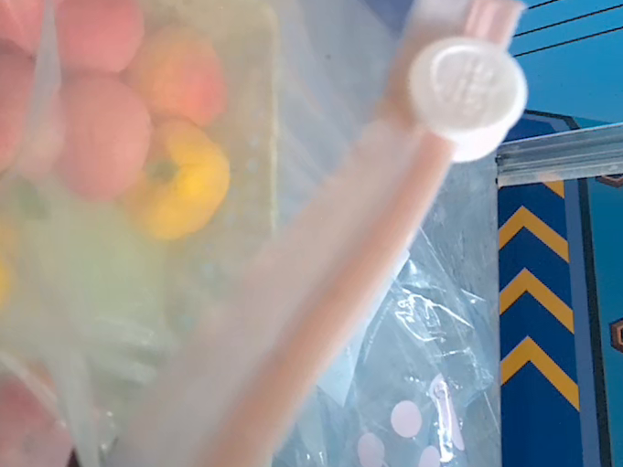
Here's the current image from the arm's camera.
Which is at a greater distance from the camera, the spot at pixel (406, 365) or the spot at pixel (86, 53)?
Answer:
the spot at pixel (406, 365)
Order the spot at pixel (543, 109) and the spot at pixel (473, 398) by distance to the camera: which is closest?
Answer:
the spot at pixel (473, 398)
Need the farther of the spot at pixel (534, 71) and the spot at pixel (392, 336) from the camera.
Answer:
the spot at pixel (534, 71)
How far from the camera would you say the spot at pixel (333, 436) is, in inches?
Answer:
~21.8 inches
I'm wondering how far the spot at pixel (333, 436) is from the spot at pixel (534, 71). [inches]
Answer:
~19.8 inches
